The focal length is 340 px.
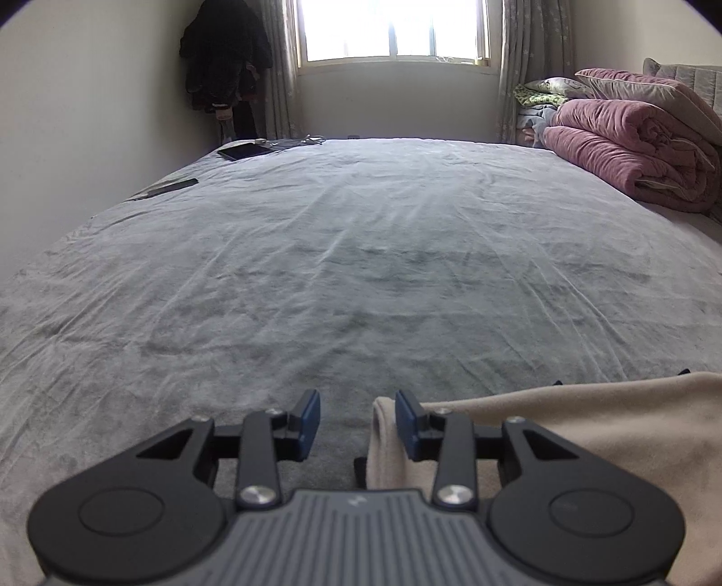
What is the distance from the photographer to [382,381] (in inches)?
9.10

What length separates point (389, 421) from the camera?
0.172 m

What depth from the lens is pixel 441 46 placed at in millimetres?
1865

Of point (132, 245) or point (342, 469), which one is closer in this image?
point (342, 469)

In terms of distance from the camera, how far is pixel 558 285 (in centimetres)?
32.4

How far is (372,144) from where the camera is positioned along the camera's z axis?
1.154 meters

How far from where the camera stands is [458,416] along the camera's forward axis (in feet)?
0.338

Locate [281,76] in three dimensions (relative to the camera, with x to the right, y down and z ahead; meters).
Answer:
(-0.518, -1.677, 1.875)

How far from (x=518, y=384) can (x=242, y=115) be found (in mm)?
2551

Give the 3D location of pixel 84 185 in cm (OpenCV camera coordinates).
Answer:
(-130.1, -63.3, 113.2)

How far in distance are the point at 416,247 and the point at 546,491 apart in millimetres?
370

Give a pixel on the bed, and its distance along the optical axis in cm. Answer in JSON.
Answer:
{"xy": [361, 270], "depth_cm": 36.0}

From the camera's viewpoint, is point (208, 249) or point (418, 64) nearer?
point (208, 249)

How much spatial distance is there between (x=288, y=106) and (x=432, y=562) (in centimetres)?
254.2

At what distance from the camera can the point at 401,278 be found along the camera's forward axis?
0.345m

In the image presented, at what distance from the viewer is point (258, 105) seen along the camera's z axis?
2.025 metres

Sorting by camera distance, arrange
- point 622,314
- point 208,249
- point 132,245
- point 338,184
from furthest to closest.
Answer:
1. point 338,184
2. point 132,245
3. point 208,249
4. point 622,314

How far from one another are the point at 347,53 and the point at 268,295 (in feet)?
8.383
